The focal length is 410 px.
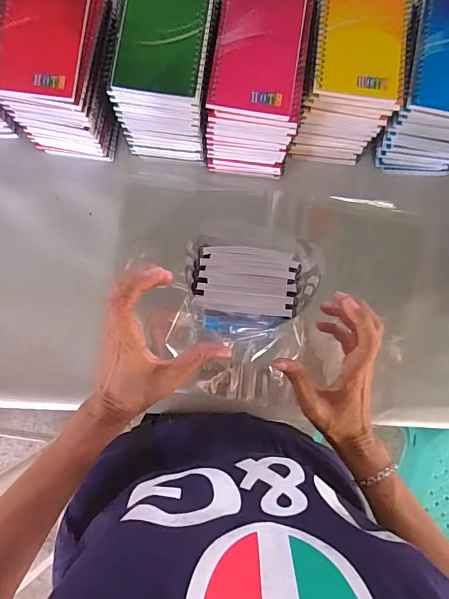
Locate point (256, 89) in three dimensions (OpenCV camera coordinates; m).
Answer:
(0.031, -0.201, 0.398)

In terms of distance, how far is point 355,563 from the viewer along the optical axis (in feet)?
0.75

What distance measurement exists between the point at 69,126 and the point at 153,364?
0.891 feet

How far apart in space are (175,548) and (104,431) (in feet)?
0.51

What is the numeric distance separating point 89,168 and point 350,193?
1.055 feet

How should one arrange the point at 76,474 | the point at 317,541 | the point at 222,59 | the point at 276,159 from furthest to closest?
the point at 276,159 → the point at 222,59 → the point at 76,474 → the point at 317,541

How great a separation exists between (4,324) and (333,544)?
424 mm

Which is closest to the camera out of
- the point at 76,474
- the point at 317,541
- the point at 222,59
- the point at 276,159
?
the point at 317,541

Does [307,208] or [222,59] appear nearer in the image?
[222,59]

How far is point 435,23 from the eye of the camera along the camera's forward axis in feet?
1.36

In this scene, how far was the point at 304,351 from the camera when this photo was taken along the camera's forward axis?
0.50 metres

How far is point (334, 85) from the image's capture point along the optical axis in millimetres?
491

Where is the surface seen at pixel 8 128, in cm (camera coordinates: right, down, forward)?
(-25.3, -20.0, 48.7)

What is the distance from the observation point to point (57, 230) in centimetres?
49.9

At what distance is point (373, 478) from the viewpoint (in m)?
0.38

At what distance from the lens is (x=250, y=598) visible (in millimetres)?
208

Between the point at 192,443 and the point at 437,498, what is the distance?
0.57 m

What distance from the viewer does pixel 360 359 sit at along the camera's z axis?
362 millimetres

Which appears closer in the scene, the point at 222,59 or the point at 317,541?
the point at 317,541

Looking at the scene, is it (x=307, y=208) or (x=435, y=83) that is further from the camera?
(x=307, y=208)

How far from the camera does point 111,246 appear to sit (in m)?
0.50

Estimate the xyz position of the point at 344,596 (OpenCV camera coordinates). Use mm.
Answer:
(62, 153, 211)

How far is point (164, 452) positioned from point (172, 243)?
247 millimetres
